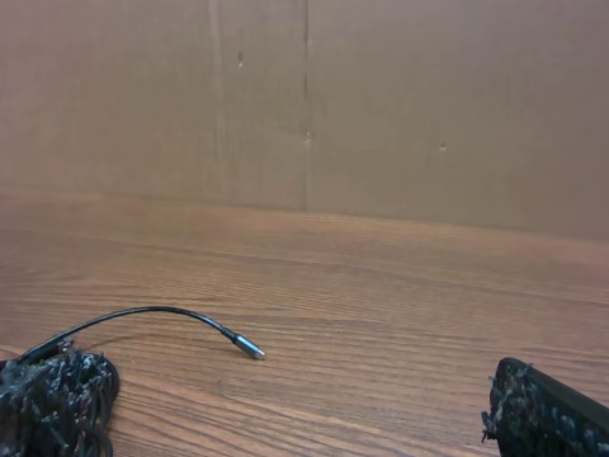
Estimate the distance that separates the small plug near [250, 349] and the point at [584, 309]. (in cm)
33.8 cm

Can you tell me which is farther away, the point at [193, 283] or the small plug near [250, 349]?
The point at [193, 283]

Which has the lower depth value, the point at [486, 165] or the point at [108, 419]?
The point at [108, 419]

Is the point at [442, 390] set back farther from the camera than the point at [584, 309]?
No

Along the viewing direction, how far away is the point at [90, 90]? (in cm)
67.4 cm

